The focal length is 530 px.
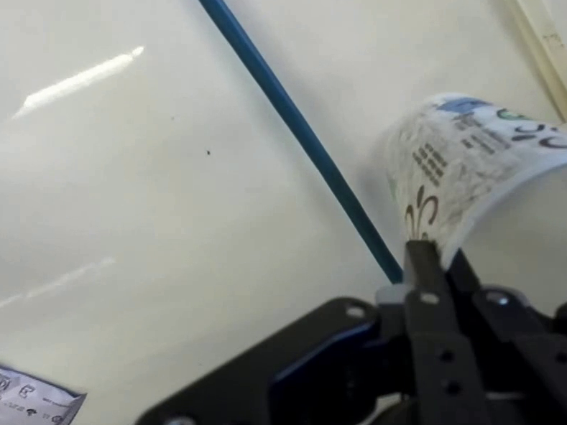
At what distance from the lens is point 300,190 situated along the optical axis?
28.3 centimetres

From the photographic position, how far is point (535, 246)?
7.90 inches

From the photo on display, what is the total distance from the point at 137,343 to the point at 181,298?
4.3 cm

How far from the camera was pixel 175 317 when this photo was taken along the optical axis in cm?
32.0

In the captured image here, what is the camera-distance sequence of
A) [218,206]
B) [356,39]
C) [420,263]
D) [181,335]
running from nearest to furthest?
[420,263], [356,39], [218,206], [181,335]

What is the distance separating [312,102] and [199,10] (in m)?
0.07

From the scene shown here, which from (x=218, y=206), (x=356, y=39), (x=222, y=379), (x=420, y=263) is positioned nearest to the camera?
(x=222, y=379)

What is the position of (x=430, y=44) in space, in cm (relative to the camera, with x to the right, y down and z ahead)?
(7.1, -8.1, 24.8)

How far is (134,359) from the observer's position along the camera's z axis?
334 millimetres

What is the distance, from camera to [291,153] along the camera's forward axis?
272 mm

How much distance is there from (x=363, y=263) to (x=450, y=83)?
113 mm

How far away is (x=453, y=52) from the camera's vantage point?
0.25 m

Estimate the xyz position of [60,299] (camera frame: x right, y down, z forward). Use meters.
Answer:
(-0.124, 0.049, 0.308)

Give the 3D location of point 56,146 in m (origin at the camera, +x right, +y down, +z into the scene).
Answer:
(-0.107, -0.031, 0.264)

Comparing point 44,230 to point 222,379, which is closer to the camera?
point 222,379

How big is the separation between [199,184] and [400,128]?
0.349 feet

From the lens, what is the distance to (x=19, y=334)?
31.8 centimetres

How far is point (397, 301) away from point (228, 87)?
0.505ft

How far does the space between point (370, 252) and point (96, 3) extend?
18.5cm

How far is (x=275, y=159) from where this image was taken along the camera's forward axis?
10.75 inches

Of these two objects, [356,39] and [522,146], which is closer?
[522,146]

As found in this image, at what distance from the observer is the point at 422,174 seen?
18.9 cm

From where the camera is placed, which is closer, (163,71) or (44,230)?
(163,71)
